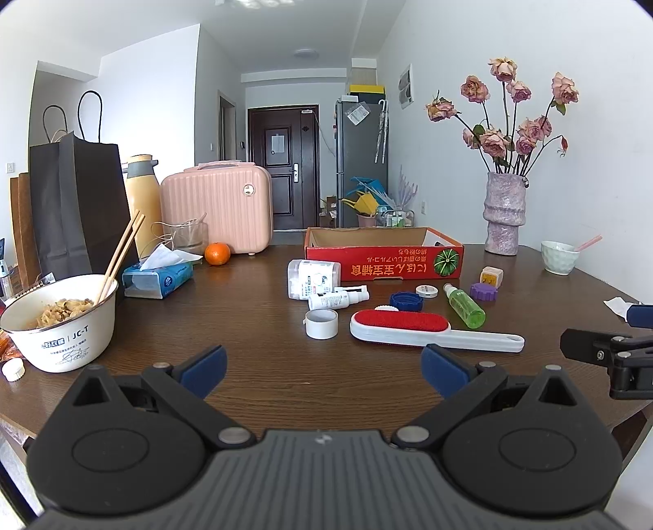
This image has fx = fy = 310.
depth reading for pixel (385,32) (metres) = 2.51
estimated depth of pixel (424,169) (metres) = 2.08
depth to pixel (225,87) (metres) = 3.37
sensor-to-pixel (178,276) distance (metres) = 0.57
pixel (240,56) camera distance (metres) = 3.32
more remote of pixel (227,27) and pixel (504,263) = pixel (227,27)
